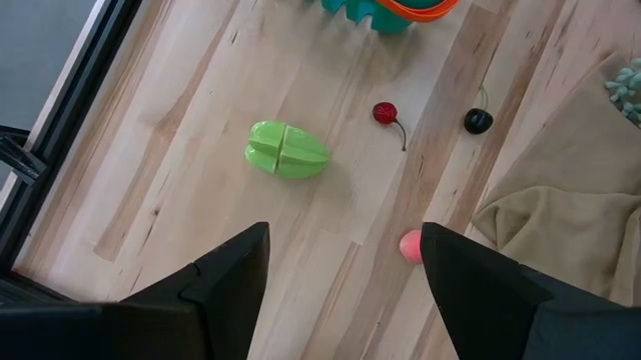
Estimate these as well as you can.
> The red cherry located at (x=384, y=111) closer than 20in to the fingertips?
Yes
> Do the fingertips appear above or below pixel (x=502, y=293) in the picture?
Above
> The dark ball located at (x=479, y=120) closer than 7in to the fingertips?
No
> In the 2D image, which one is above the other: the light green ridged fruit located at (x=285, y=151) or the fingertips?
The light green ridged fruit located at (x=285, y=151)
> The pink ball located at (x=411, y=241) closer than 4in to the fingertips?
No
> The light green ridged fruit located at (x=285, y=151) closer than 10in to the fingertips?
Yes
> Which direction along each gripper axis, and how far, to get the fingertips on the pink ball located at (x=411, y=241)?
2.9in to the right, 4.0in down, 6.8in forward
